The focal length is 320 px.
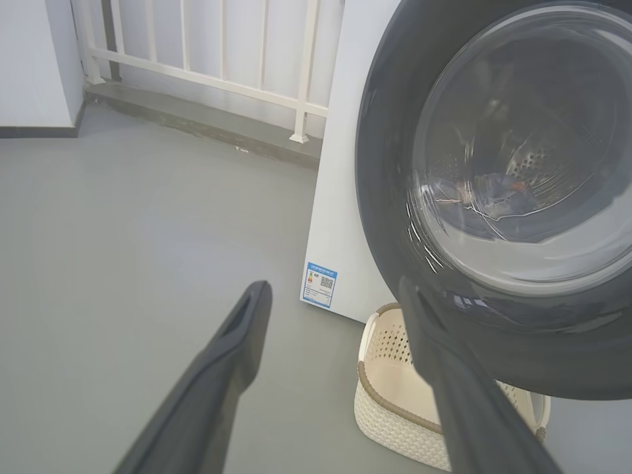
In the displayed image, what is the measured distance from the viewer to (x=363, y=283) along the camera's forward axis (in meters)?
0.629

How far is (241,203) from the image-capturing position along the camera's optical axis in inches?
41.05

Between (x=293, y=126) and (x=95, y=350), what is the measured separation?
41.62 inches

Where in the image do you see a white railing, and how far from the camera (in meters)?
(220, 60), 1.219 meters

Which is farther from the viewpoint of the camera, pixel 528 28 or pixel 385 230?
pixel 385 230

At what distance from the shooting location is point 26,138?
4.011 ft

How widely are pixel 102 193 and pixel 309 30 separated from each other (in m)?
0.830

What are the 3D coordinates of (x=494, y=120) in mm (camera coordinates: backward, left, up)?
(-442, -262, 172)

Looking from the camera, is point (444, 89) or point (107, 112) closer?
point (444, 89)

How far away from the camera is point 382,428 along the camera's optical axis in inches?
17.60

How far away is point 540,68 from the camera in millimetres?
379

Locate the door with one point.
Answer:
(555, 198)

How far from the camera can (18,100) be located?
1101mm

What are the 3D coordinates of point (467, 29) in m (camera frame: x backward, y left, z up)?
(-0.366, -0.185, 0.256)

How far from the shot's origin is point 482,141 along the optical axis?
0.461 meters

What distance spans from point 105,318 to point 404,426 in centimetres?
56.9

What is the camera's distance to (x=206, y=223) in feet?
3.043

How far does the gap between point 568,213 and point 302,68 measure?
3.230 ft
